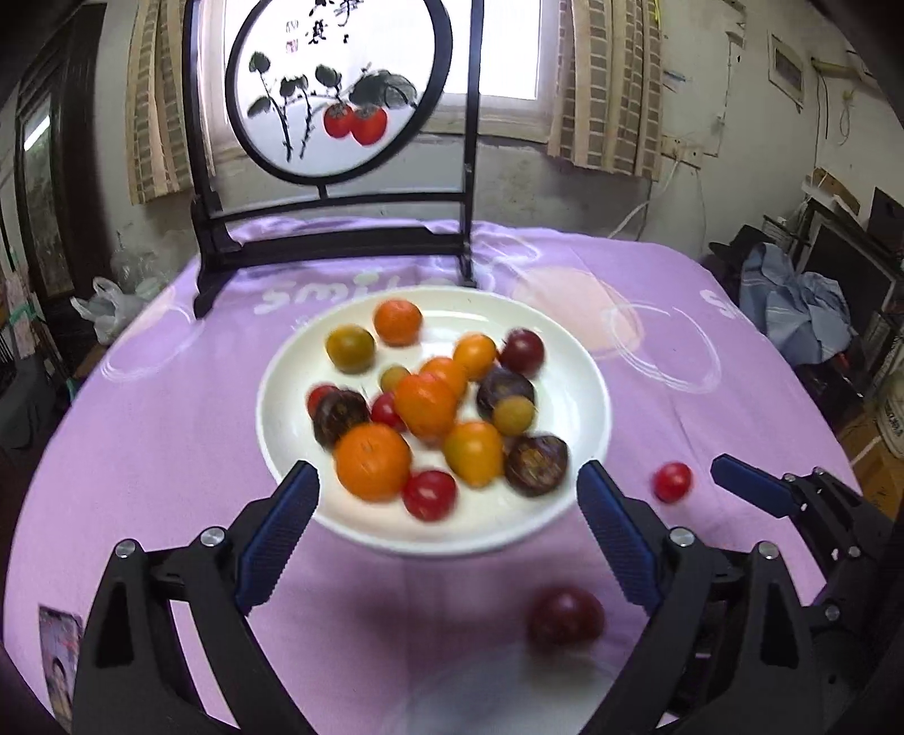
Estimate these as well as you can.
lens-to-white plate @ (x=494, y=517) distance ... 19 centimetres
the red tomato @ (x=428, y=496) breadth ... 3 centimetres
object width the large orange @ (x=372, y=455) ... 4 centimetres
